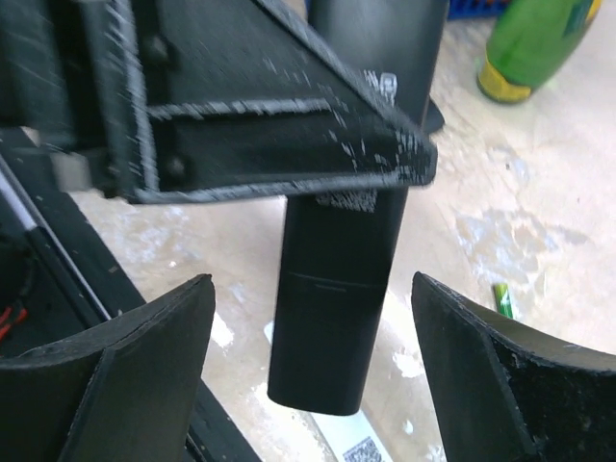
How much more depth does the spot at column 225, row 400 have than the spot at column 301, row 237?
It's 0.190 m farther away.
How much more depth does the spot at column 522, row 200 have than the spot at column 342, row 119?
It's 0.243 m farther away.
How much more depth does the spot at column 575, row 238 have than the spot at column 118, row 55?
It's 0.250 m farther away.
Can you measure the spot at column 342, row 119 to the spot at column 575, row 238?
They're about 0.325 m apart.
